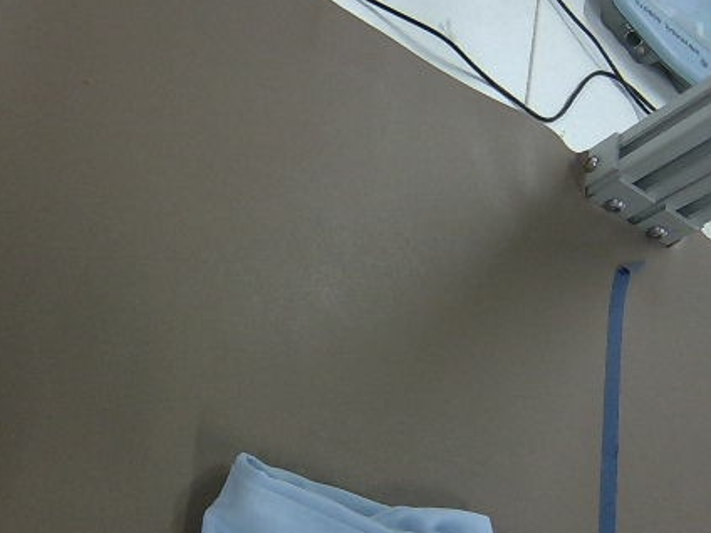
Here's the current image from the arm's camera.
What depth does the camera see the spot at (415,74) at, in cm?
roughly 40.0 centimetres
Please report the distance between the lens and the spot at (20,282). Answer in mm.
roughly 255 millimetres
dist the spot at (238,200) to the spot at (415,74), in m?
roughly 0.134 metres
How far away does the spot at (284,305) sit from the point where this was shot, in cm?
roughly 30.6 centimetres
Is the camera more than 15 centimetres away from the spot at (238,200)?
yes
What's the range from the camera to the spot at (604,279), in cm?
roughly 41.6 centimetres
